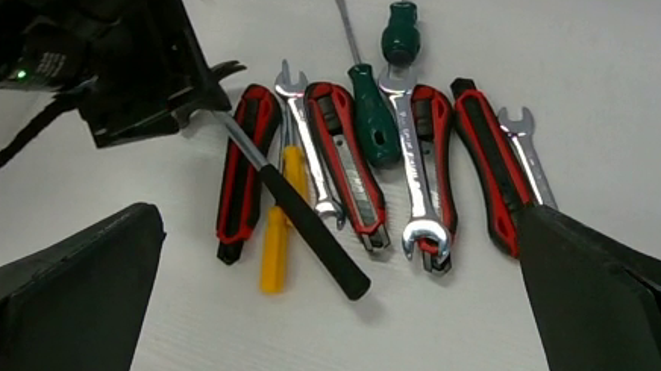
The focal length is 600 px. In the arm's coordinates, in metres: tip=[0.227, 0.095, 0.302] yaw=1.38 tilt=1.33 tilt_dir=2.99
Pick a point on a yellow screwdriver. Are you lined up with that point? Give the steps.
Yellow screwdriver: pixel (275, 233)
Spot straight below the gripper: (413, 357)
Error right in the picture ≈ -0.101 m
Error up in the picture ≈ 0.090 m
Picture right, in the arm's axes = (cos(yaw), sin(yaw)) = (cos(1.38), sin(1.38)) = (0.190, 0.982)
Picture up, in the arm's axes = (-sin(yaw), cos(yaw)) = (-0.982, 0.190)
Move = error right × picture right + error up × picture up = -0.101 × (0.190, 0.982) + 0.090 × (-0.982, 0.190) = (-0.108, -0.082) m
Goal = tip + move = (0.227, 0.095) + (-0.108, -0.082) = (0.119, 0.013) m
Length of the move = √((-0.108)² + (-0.082)²) = 0.136 m
Lined up (within 0.02 m)? 0.136 ≥ 0.02, so no
